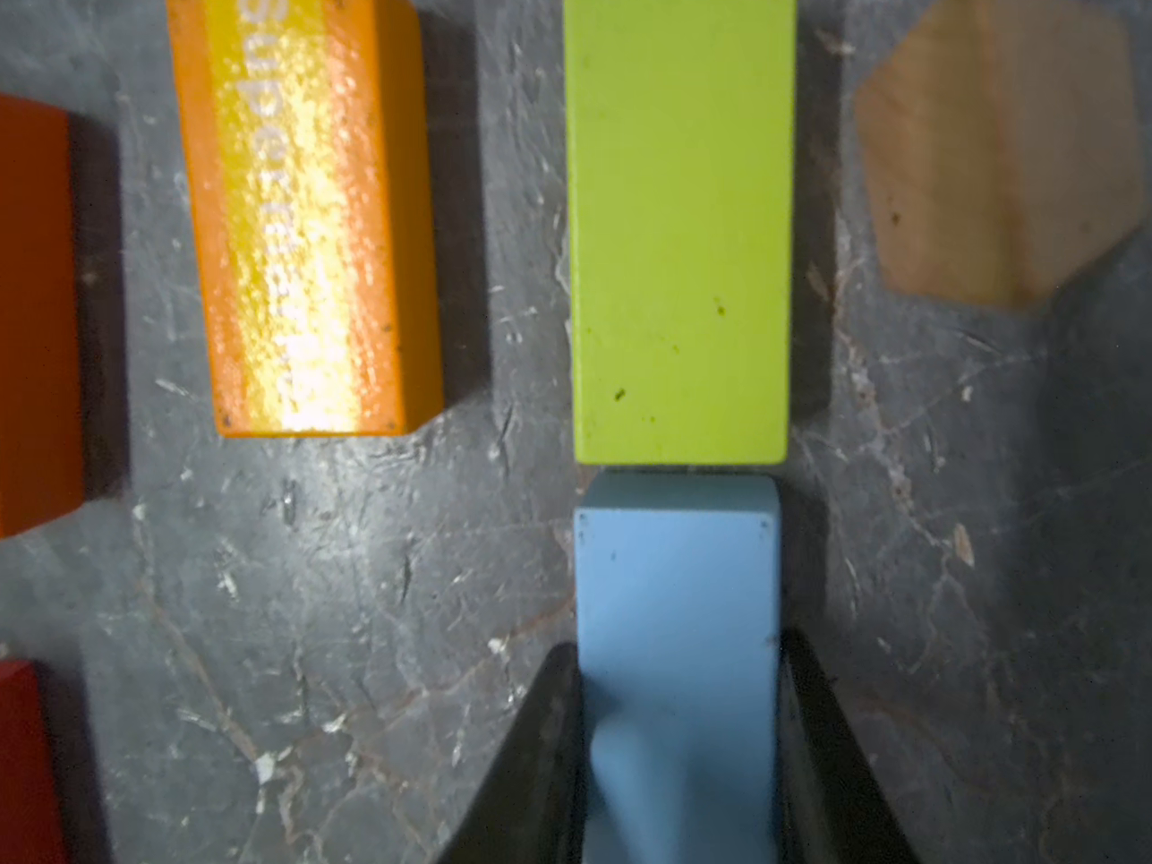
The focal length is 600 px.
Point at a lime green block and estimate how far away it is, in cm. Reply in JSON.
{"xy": [681, 213], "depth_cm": 7.8}
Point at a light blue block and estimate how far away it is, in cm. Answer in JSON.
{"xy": [677, 575], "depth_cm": 8.2}
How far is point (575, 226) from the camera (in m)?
0.079
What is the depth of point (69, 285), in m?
0.095
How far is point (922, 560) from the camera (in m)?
0.099
